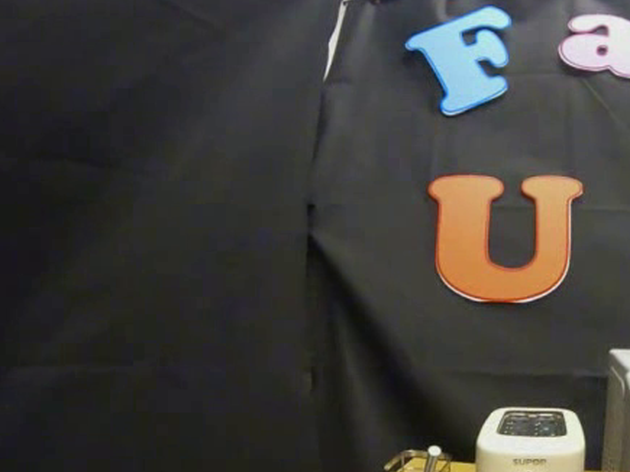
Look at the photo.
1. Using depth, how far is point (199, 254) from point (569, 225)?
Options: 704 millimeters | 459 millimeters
704 millimeters
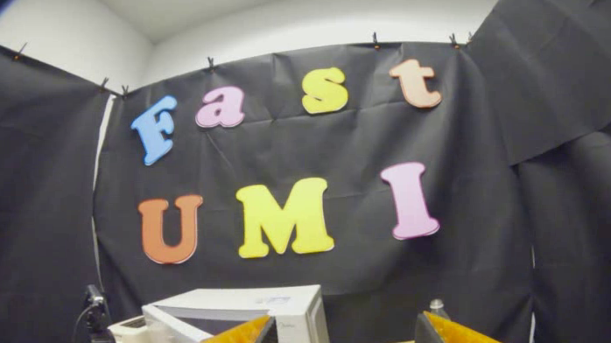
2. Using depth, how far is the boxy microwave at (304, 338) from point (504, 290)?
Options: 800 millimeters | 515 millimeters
800 millimeters
